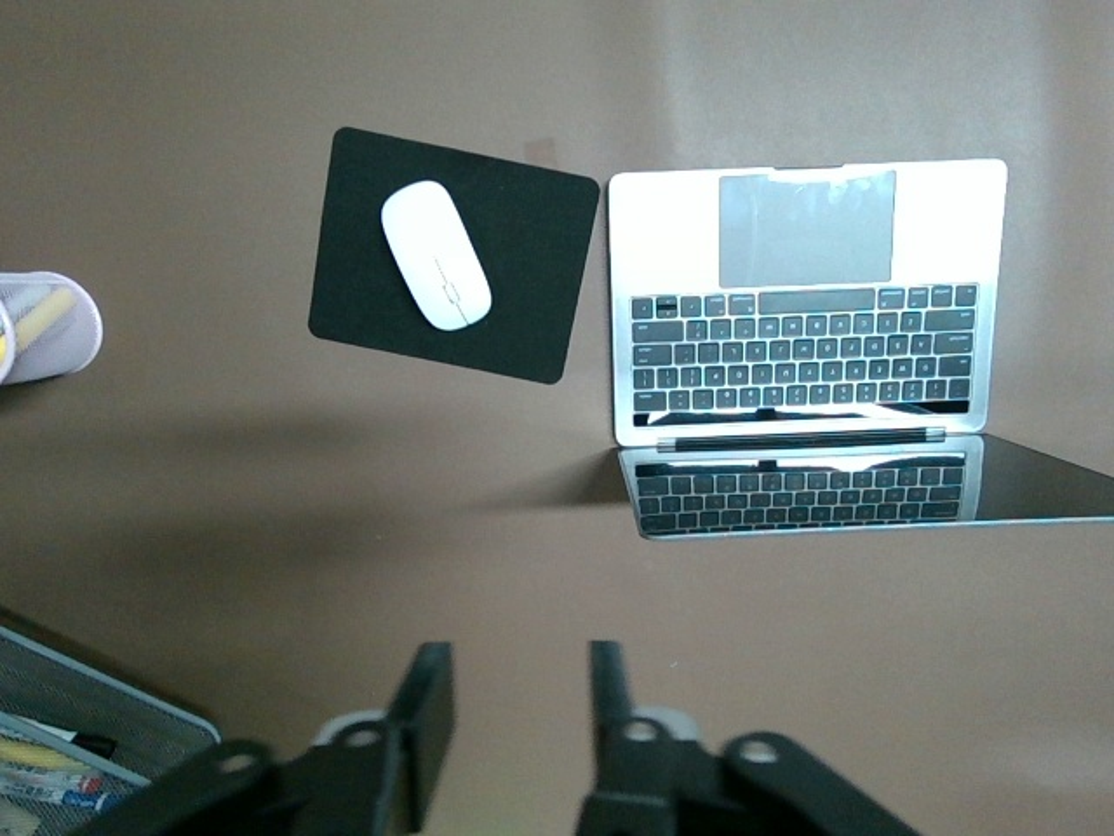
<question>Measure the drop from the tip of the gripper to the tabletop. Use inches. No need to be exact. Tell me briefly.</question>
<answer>The tool tip's height over the tabletop is 15 inches.</answer>
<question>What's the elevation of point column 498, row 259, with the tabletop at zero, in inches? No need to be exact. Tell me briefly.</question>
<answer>Point column 498, row 259 is 0 inches above the tabletop.</answer>
